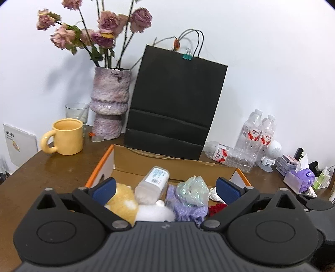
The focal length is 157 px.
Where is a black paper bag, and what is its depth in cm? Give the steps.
Location: (174, 104)
Opposite edges: (132, 94), (214, 115)
Size in the image = √((214 - 132)² + (115 - 94)²) = 85 px
Actual size ≈ 25.0 cm
Depth = focal length · actual size / size in the image = 157 · 25.0 / 85 = 46.2 cm
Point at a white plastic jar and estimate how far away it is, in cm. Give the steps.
Location: (155, 180)
Opposite edges: (140, 180), (162, 192)
Size in the image = √((162 - 140)² + (192 - 180)²) = 25 px
Actual size ≈ 4.5 cm
Depth = focal length · actual size / size in the image = 157 · 4.5 / 25 = 28.3 cm
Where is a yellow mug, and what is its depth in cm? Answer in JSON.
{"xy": [67, 136], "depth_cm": 35.6}
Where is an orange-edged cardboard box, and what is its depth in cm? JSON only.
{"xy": [100, 165], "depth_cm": 27.3}
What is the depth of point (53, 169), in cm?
31.1
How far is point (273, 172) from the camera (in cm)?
58.3
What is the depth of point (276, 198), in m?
0.07
